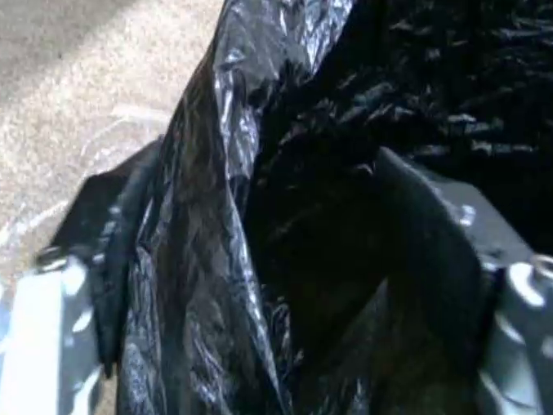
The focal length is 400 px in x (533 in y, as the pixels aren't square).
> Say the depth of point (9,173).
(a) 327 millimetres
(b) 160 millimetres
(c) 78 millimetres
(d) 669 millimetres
(a) 327 millimetres
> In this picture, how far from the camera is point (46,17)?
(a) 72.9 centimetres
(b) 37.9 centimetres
(b) 37.9 centimetres
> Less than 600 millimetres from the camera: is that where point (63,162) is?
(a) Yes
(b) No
(a) Yes
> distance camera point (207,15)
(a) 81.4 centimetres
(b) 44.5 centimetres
(b) 44.5 centimetres
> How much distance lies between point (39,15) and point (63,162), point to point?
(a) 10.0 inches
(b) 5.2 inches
(b) 5.2 inches
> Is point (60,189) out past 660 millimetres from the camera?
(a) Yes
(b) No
(b) No
